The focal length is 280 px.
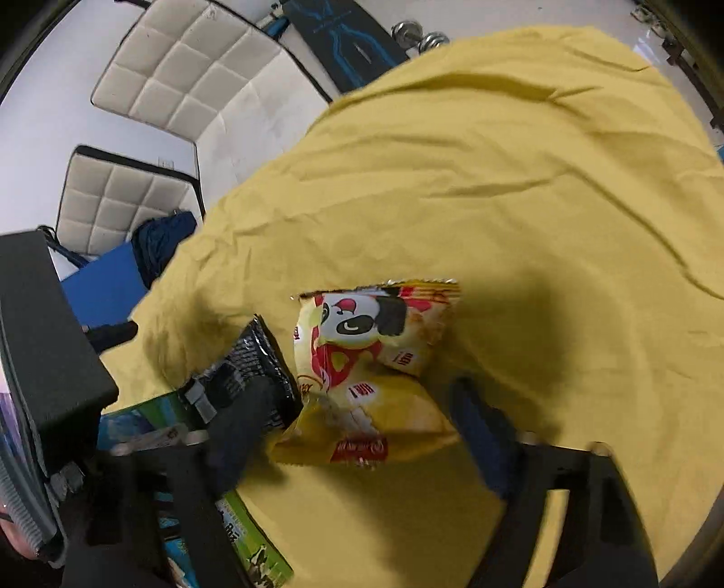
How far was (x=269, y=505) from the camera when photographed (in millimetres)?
189

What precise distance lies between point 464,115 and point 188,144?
89.4cm

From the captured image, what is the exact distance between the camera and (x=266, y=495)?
18.8 cm

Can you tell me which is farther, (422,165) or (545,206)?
(422,165)

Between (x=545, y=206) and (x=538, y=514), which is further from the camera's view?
(x=545, y=206)

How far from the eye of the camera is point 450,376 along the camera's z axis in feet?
0.376

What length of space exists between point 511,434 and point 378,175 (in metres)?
0.118

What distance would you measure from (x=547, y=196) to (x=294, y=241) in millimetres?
124

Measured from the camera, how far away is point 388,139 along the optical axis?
0.381 feet

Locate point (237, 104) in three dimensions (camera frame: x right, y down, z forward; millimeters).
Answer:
(-331, -551, 552)

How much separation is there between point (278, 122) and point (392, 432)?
0.639 meters

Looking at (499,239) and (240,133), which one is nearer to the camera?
(499,239)

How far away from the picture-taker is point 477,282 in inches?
4.25

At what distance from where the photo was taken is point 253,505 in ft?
0.654

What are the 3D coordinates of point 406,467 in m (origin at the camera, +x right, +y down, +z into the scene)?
(0.024, 0.085, 0.132)

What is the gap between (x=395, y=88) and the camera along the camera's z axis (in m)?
0.115

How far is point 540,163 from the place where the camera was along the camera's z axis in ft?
0.289
